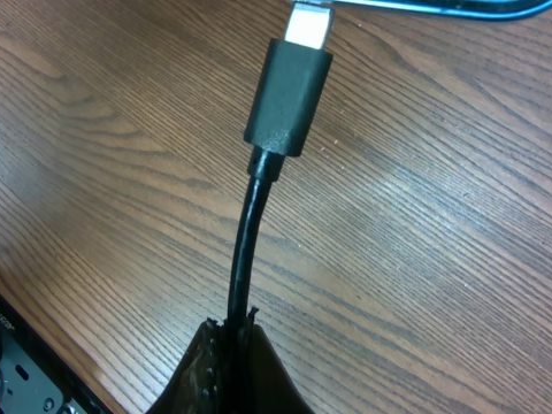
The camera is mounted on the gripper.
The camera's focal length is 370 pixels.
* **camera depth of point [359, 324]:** 0.27 m
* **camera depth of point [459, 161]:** 0.26 m
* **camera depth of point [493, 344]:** 0.25 m
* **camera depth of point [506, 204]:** 0.26 m
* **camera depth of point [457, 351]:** 0.26 m
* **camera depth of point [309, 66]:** 0.07 m
